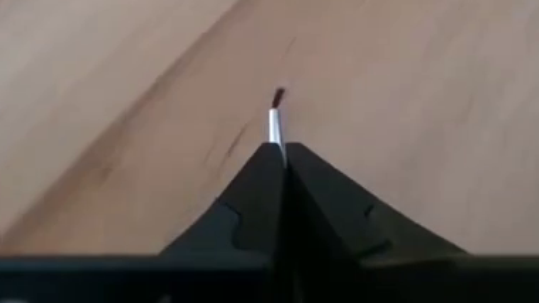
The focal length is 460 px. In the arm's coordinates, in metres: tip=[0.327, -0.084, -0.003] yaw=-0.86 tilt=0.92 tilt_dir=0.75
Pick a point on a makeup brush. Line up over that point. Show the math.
Makeup brush: at (275, 118)
Going straight down, the gripper lands at: (284, 185)
Gap right in the picture ≈ -0.001 m
Gap up in the picture ≈ 0.020 m
Picture right, in the arm's axes = (cos(yaw), sin(yaw)) = (cos(-0.86), sin(-0.86)) = (0.652, -0.758)
Picture up, in the arm's axes = (-sin(yaw), cos(yaw)) = (0.758, 0.652)
Move = gap right × picture right + gap up × picture up = -0.001 × (0.652, -0.758) + 0.020 × (0.758, 0.652) = (0.015, 0.014) m
Target = tip + move = (0.327, -0.084) + (0.015, 0.014) = (0.342, -0.070) m
Length of the move = √(0.015² + 0.014²) = 0.021 m
Already lined up (within 0.02 m)? 0.021 ≥ 0.02, so no
